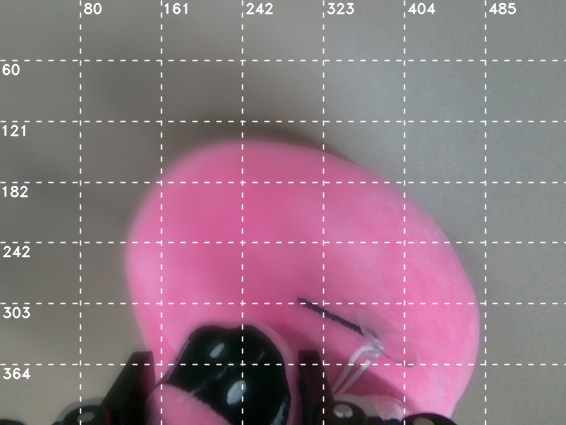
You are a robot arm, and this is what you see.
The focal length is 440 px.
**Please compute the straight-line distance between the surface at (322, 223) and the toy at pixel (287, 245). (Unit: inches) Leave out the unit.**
0.8

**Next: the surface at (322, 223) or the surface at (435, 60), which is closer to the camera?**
surface at (322, 223)

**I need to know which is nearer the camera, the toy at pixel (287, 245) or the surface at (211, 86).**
toy at pixel (287, 245)

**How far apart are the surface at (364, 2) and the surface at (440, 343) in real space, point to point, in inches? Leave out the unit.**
7.4

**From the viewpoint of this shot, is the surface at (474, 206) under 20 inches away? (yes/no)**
yes

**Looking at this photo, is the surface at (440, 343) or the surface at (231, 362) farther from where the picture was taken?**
surface at (440, 343)

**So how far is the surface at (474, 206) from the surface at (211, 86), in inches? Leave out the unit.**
7.1

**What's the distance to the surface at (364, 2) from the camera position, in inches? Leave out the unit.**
10.0

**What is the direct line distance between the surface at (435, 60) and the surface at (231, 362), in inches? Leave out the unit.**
8.4

